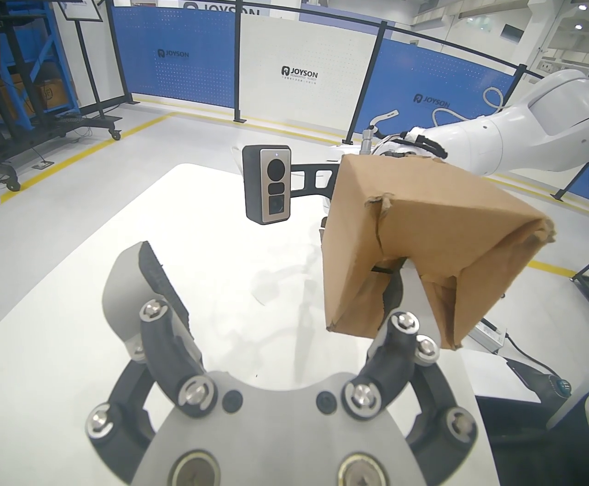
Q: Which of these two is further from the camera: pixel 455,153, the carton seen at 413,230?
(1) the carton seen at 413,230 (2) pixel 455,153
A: (2)
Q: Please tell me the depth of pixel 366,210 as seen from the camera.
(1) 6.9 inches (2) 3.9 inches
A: (2)
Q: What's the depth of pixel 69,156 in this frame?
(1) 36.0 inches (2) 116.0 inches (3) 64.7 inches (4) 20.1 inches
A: (3)
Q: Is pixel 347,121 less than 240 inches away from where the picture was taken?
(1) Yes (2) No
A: (1)
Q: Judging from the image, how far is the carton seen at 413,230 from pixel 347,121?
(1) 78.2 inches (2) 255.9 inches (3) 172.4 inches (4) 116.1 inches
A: (4)
